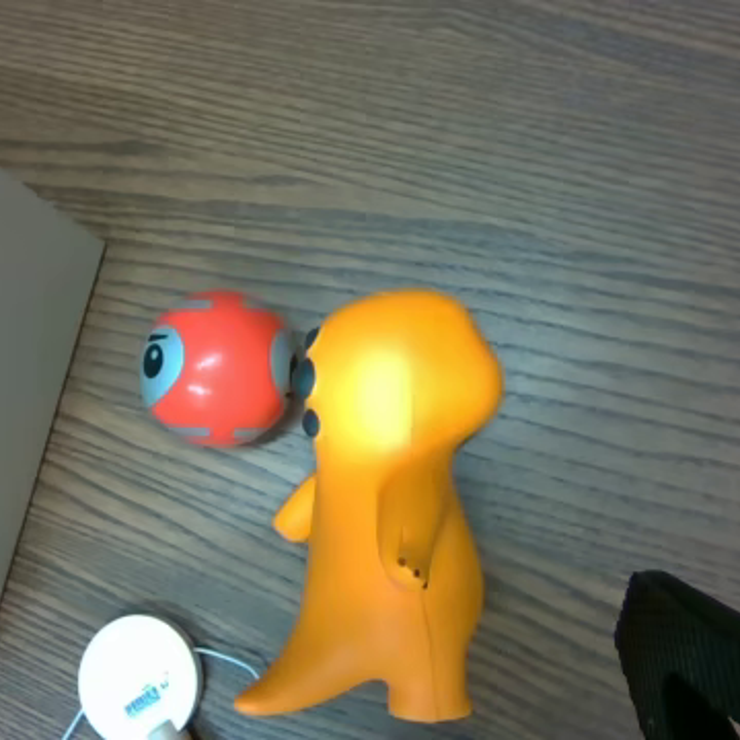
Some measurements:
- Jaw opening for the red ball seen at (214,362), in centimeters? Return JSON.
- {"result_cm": 5.3}
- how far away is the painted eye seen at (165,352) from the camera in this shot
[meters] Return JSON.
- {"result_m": 0.232}
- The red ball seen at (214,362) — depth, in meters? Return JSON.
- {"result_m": 0.230}
